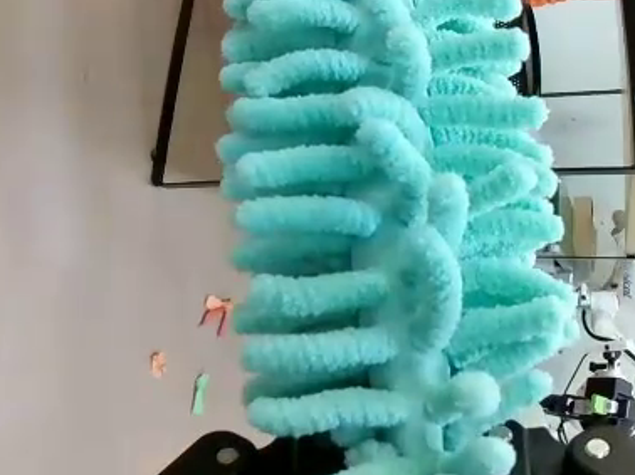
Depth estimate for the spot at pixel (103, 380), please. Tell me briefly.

The distance between the lens and the spot at pixel (103, 380) is 39.8 cm.

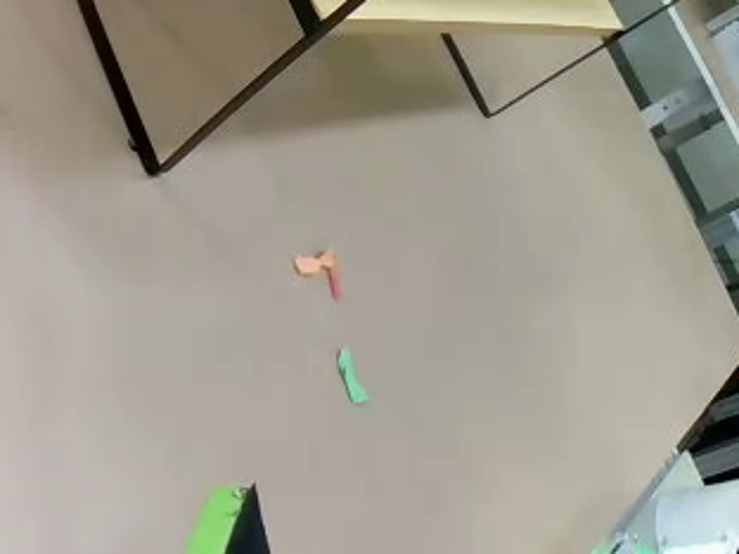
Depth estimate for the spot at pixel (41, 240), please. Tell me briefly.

The distance between the lens and the spot at pixel (41, 240) is 42.7 cm.

